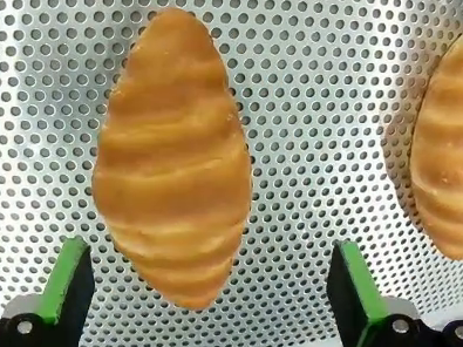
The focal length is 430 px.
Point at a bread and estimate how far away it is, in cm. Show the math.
Pixel: (171, 177)
Opposite edges: (98, 146), (250, 169)
Size in pixels = √((250 − 98)² + (169 − 146)²) = 154 px
True size ≈ 6.3 cm
Distance from the camera = focal length × true size ÷ size in pixels = 430 × 6.3 ÷ 154 = 17.6 cm
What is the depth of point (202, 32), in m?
0.166
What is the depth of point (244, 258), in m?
0.232
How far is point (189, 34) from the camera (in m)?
0.162
